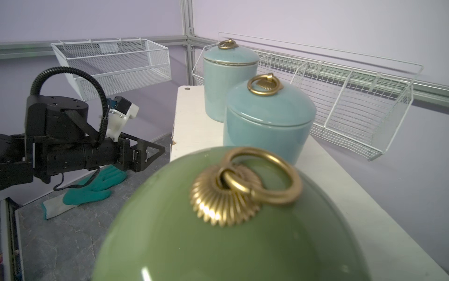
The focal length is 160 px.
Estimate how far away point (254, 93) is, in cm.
11.5
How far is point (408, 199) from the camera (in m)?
0.424
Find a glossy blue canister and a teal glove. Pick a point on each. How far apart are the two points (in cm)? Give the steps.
Glossy blue canister: pixel (270, 110), depth ≈ 10.8 cm
Teal glove: pixel (94, 192), depth ≈ 49.8 cm
Difference across the image ≈ 48.4 cm
Depth difference = 49.8 − 10.8 = 39.0 cm
Distance = √(difference across the image² + depth difference²) = √(48.4² + 39.0²) = 62.2 cm
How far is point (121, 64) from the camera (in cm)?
53.7
